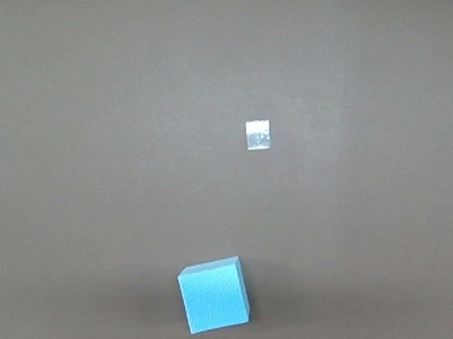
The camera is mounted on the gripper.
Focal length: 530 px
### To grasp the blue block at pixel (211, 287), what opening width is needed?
Approximately 6.2 centimeters.

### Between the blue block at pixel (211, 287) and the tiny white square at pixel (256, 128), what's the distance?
Roughly 17.4 centimeters in a straight line.

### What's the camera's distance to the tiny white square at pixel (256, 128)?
Approximately 55.6 centimeters.

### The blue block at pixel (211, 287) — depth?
I'd estimate 52.4 centimeters.

